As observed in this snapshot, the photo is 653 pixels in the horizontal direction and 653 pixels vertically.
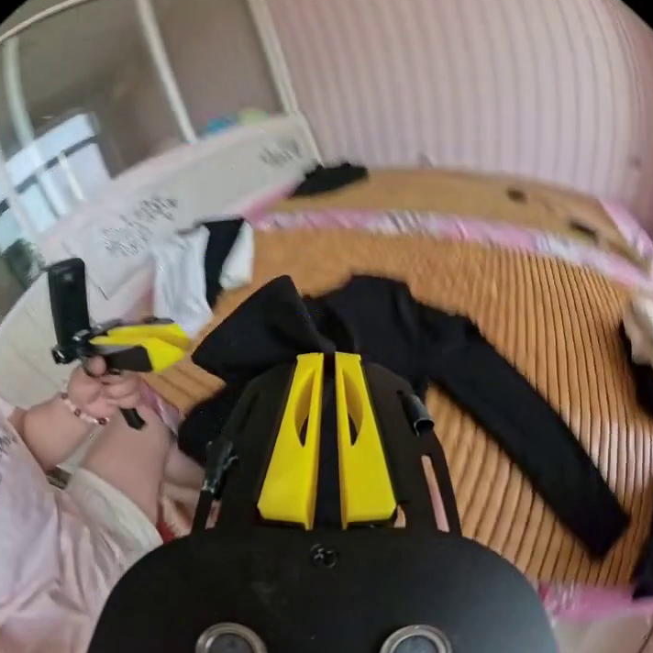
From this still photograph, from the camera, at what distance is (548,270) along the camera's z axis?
529 millimetres

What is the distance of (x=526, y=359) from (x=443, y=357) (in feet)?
0.567

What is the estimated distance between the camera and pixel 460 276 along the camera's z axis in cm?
59.8

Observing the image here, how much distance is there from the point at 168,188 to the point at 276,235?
2.065 ft

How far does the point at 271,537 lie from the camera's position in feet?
0.138

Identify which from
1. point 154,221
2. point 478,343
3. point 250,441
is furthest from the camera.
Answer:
point 154,221

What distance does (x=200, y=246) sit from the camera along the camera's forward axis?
0.696 m

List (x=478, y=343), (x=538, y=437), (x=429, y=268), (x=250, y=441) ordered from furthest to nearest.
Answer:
(x=429, y=268) > (x=478, y=343) > (x=538, y=437) > (x=250, y=441)

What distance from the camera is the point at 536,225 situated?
697 millimetres

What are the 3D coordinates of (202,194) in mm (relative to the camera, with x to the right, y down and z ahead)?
(-635, -691, 1152)

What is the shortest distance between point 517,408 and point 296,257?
0.742 meters

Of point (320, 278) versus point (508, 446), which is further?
point (320, 278)

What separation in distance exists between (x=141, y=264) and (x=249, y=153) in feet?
2.827

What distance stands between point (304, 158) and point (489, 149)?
1.176m

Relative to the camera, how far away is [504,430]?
0.321m

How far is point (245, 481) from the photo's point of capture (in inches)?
2.33

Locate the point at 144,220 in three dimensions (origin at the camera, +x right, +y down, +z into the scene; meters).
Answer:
(-0.835, -0.510, 0.965)

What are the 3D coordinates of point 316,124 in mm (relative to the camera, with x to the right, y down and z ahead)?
(-64, -1384, 1461)

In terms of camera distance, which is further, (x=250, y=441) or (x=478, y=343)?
(x=478, y=343)

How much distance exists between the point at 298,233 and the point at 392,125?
1057mm

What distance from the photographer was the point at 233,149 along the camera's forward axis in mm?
1204

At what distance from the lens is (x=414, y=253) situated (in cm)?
70.7
